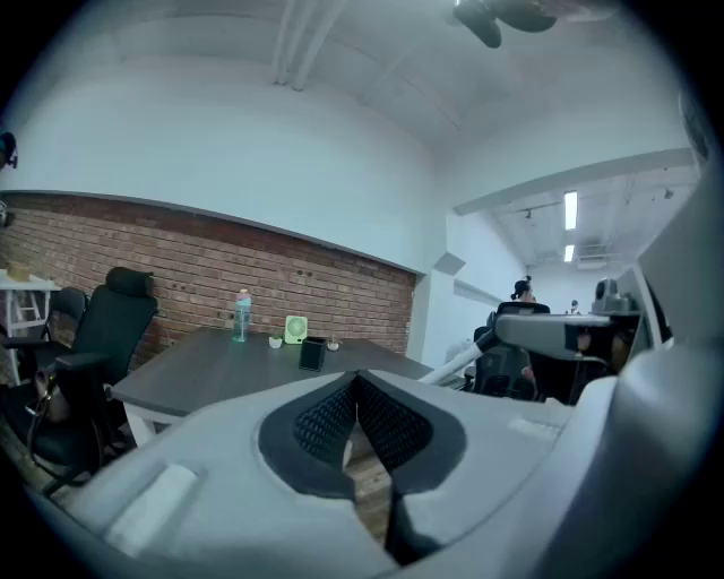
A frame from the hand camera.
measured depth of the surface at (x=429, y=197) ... 67.0in
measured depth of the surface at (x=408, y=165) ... 62.2in
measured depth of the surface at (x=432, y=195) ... 68.7in
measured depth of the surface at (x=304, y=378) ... 22.6in
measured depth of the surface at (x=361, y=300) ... 55.3in
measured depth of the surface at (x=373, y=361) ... 35.1in
